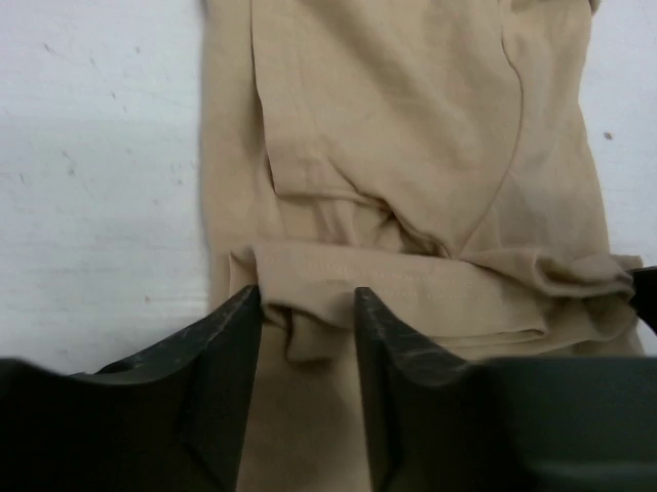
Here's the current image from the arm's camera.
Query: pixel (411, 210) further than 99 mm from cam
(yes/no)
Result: Yes.
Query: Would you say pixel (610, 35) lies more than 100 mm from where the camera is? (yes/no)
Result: Yes.
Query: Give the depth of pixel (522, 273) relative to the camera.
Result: Maybe 170 mm.
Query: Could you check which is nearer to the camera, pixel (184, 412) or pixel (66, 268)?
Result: Pixel (184, 412).
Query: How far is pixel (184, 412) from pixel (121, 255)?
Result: The distance is about 120 mm.
